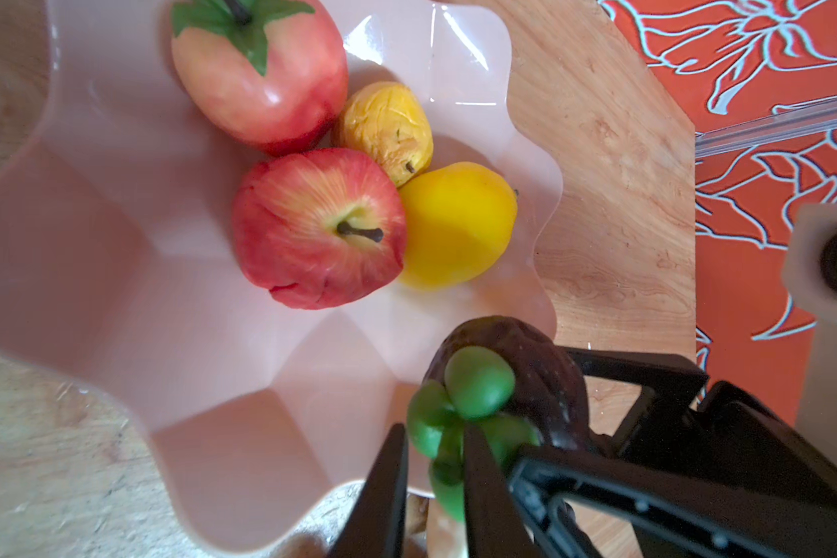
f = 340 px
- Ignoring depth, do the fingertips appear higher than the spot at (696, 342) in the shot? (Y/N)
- N.
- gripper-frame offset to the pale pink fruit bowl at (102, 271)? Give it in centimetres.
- Left 10.3 cm, up 3.5 cm and forward 2.8 cm.
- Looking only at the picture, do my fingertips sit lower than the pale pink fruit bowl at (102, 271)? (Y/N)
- Y.
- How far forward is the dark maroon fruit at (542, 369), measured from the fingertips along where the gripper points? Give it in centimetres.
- 1.9 cm.
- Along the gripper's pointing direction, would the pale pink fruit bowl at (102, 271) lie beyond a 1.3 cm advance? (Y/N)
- Y.
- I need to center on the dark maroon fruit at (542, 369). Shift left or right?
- Right.
